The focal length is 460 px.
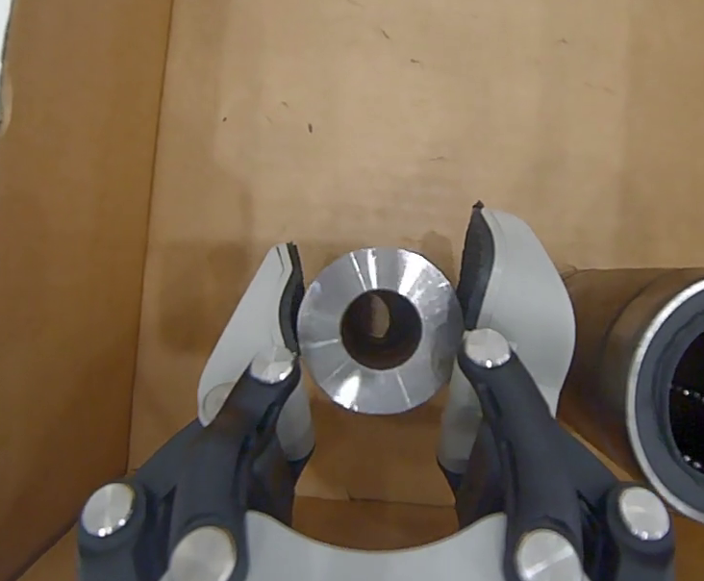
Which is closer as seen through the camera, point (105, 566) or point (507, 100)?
point (105, 566)

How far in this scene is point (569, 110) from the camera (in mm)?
145

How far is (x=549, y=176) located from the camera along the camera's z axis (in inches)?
5.79

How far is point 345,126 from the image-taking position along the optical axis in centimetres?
15.0

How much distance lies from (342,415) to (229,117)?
10.5cm

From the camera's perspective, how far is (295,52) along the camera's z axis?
0.491ft

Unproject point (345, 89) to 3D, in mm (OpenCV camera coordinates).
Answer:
(-3, -67, 150)

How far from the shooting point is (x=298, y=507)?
0.505ft

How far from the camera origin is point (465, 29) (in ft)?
0.477

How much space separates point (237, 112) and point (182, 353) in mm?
82

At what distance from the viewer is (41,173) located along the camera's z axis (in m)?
0.105

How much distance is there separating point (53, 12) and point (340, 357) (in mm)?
100

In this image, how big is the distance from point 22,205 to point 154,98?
0.063 meters

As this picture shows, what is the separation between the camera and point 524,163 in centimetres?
14.7

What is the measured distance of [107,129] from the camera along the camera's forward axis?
4.97 inches

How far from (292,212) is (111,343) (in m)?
0.066

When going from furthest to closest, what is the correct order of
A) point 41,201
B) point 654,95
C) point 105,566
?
point 654,95
point 41,201
point 105,566

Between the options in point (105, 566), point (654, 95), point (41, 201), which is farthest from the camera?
point (654, 95)

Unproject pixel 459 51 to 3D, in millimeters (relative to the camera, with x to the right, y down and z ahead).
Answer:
(35, -81, 146)

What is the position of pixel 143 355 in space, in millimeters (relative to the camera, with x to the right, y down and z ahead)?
(-68, 21, 159)

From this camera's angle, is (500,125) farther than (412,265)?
Yes

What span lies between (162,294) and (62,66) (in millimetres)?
74
